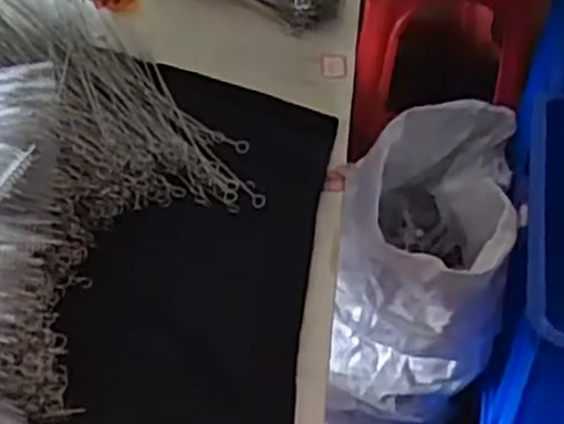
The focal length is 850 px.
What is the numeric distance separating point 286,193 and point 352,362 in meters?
0.433

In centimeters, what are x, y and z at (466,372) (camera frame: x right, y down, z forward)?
(20.7, 17.9, 97.6)

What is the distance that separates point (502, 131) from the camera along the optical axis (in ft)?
3.709

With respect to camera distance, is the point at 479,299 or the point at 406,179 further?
the point at 406,179

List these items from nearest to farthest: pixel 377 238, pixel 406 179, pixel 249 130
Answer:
1. pixel 249 130
2. pixel 377 238
3. pixel 406 179

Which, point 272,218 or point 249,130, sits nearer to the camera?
point 272,218

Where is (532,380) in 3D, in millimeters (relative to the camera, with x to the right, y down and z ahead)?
(238, 159, 825)

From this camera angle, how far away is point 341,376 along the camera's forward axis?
1.033 meters

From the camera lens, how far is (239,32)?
33.94 inches

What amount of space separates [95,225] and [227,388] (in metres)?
0.147

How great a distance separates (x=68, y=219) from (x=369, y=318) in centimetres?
42.9

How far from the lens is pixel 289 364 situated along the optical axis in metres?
0.594

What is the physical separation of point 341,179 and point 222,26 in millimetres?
278

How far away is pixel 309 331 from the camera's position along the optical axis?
1.976ft

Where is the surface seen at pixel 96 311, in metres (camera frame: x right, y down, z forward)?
(-0.126, 0.068, 0.583)

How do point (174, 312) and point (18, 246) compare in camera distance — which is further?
point (174, 312)

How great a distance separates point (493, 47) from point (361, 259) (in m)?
0.971

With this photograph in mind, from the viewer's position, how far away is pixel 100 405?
57.1cm

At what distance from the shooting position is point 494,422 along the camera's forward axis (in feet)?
3.102

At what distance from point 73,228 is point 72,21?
24.7 centimetres

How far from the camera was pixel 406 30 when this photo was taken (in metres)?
1.498

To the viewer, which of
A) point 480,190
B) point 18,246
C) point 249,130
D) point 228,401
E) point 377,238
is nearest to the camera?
point 18,246

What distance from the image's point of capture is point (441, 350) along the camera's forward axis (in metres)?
0.925
